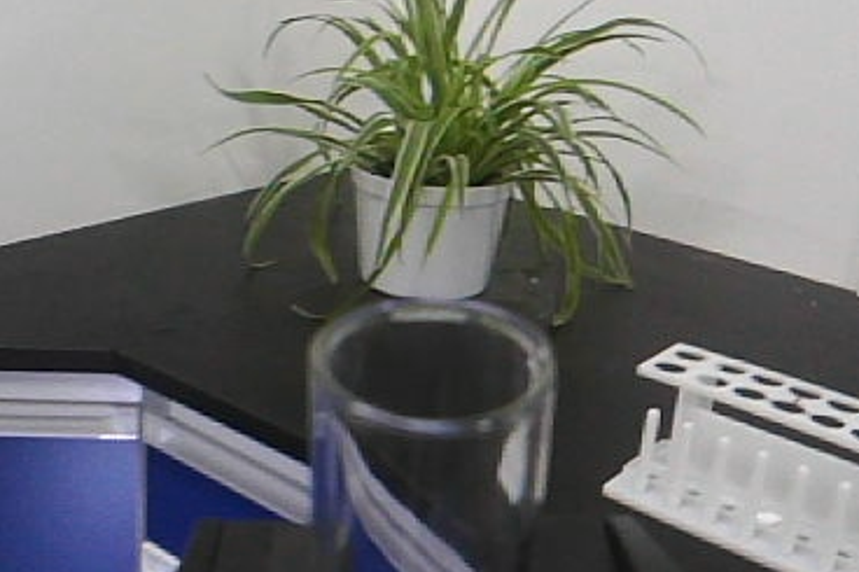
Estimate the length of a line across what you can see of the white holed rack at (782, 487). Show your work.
Actual size ≈ 13.5 cm
Edges: (756, 560), (820, 385)
Size in pixels = √((820 − 756)² + (560 − 385)²) = 186 px
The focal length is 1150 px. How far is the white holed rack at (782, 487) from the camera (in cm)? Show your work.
Distance from the camera = focal length × actual size ÷ size in pixels = 1150 × 13.5 ÷ 186 = 83.5 cm
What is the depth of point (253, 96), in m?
1.155
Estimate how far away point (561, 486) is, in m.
0.856
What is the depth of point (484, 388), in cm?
10.1
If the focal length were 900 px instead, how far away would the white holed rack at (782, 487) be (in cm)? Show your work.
Distance from the camera = focal length × actual size ÷ size in pixels = 900 × 13.5 ÷ 186 = 65.3 cm
